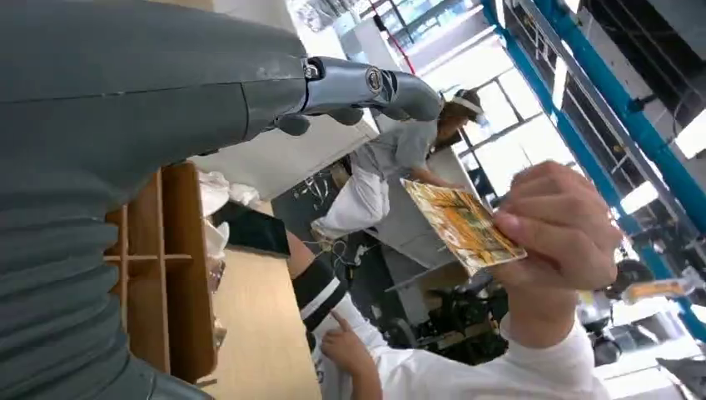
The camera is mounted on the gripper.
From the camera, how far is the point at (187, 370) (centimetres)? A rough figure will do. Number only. 27
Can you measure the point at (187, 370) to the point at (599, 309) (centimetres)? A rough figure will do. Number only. 164
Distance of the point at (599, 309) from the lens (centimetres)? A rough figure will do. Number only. 143
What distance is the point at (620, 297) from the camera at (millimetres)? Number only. 1443
